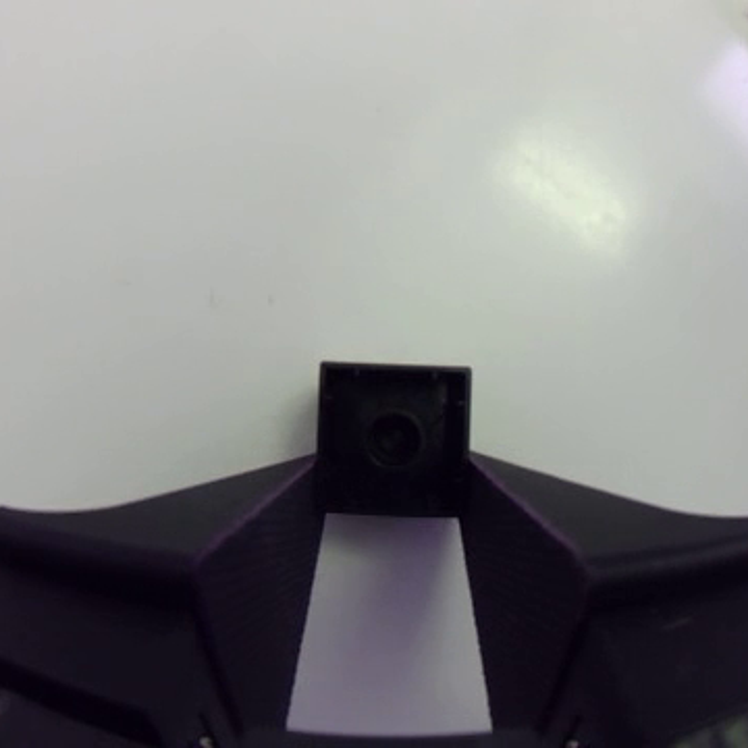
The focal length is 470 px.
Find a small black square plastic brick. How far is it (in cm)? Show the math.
Pixel: (393, 412)
Opposite edges: (317, 437), (469, 443)
Apparent span = √((469 - 317)² + (443 - 437)²) = 152 px
Actual span ≈ 3.4 cm
Distance = focal length · actual span / apparent span = 470 · 3.4 / 152 = 10.5 cm
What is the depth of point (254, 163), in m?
0.128
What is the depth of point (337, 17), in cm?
13.7
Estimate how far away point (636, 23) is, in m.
0.140
